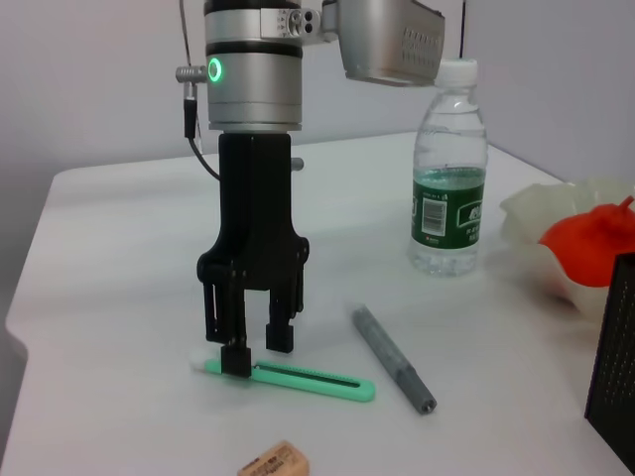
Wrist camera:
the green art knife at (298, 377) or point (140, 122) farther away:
point (140, 122)
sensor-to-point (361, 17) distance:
305 millimetres
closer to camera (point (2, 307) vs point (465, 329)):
point (465, 329)
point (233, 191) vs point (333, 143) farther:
point (333, 143)
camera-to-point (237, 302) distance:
360 millimetres
